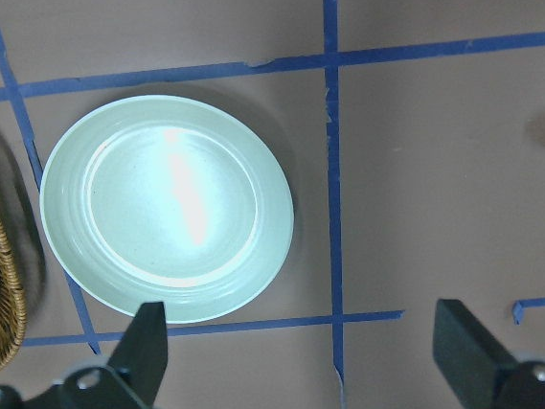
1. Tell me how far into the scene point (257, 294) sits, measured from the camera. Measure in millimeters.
378 mm
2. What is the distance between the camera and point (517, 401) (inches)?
4 in
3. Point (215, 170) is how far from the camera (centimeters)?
35 cm
